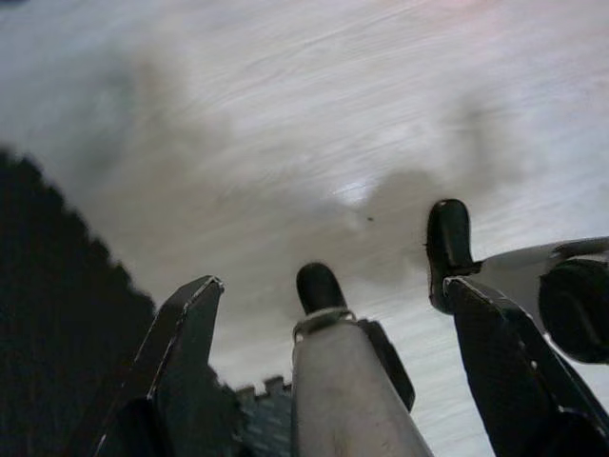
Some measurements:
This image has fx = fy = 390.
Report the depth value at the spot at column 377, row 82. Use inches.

24.3 in

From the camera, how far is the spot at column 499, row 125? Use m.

0.621 m

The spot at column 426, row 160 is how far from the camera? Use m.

0.630 m

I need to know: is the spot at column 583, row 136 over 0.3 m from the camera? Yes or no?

yes

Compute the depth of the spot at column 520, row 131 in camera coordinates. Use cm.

62.2 cm

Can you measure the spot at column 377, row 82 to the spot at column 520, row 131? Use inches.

9.6 in

